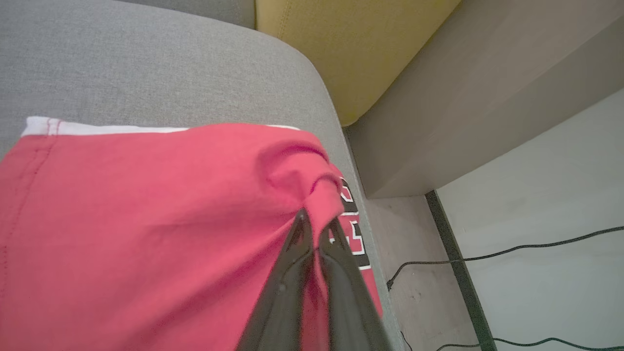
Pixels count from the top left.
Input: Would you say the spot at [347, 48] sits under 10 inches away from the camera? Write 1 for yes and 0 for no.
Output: 0
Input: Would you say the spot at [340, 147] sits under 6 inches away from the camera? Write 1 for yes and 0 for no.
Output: 0
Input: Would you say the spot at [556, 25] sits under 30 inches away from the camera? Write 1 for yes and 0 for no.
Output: 1
